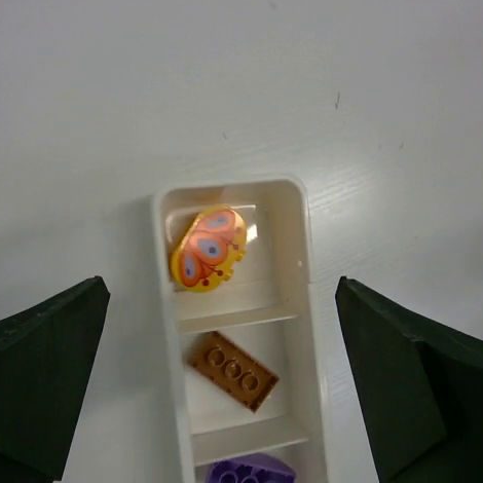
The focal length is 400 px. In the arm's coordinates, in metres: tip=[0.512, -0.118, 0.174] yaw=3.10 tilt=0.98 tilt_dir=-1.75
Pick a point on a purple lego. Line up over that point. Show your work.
Purple lego: at (256, 468)
Going straight down, the gripper lands at: (191, 281)
Gap right in the image ≈ 0.048 m
Gap up in the image ≈ -0.134 m
Image right, in the arm's axes = (cos(yaw), sin(yaw)) = (cos(3.10), sin(3.10)) = (-0.999, 0.042)
Image up, in the arm's axes = (-sin(yaw), cos(yaw)) = (-0.042, -0.999)
Move = gap right * image right + gap up * image up = 0.048 * (-0.999, 0.042) + (-0.134) * (-0.042, -0.999) = (-0.042, 0.136) m
Target = tip + move = (0.512, -0.118) + (-0.042, 0.136) = (0.470, 0.018) m
Distance to move = sqrt((-0.042)^2 + 0.136^2) = 0.142 m
Already lined up (within 0.02 m)? 0.142 >= 0.02, so no
